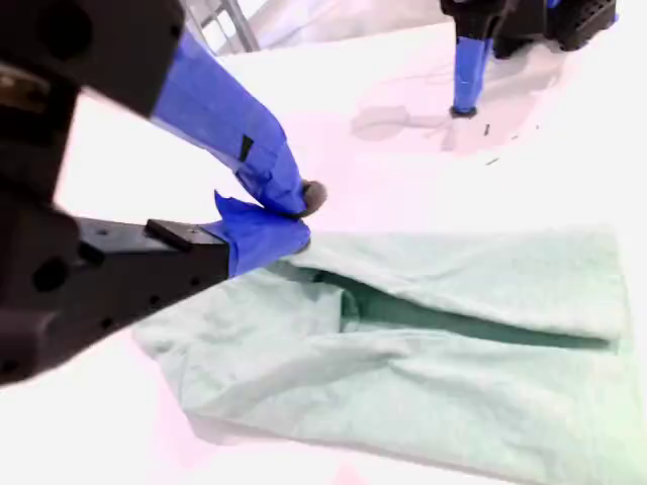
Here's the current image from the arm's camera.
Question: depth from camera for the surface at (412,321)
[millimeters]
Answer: Its depth is about 192 mm.

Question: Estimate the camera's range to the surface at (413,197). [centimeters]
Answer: The surface at (413,197) sits about 23.8 cm away.

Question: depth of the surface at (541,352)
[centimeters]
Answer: 16.5 cm from the camera.

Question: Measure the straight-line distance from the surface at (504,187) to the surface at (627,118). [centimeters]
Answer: approx 7.1 cm

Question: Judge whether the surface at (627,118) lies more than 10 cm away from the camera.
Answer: yes

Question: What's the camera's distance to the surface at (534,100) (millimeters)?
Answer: Around 253 mm.

